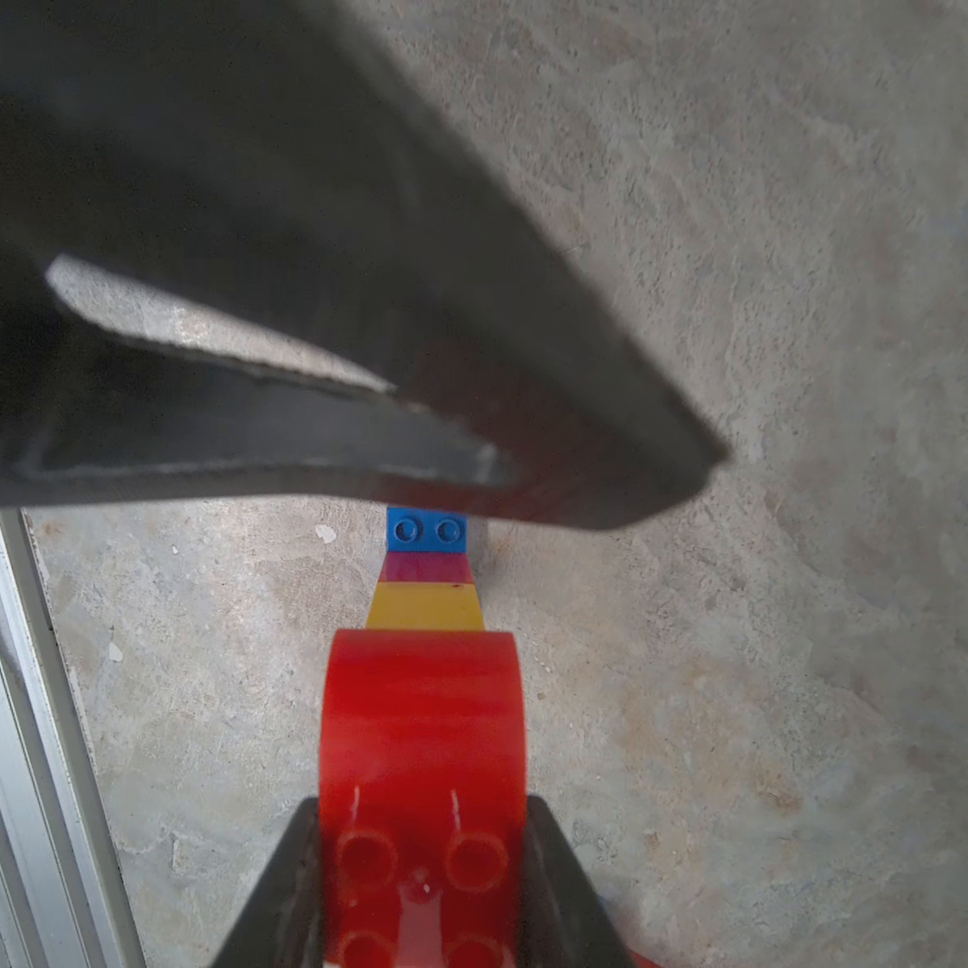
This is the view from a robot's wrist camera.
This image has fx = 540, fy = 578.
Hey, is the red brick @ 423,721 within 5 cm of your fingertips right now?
Yes
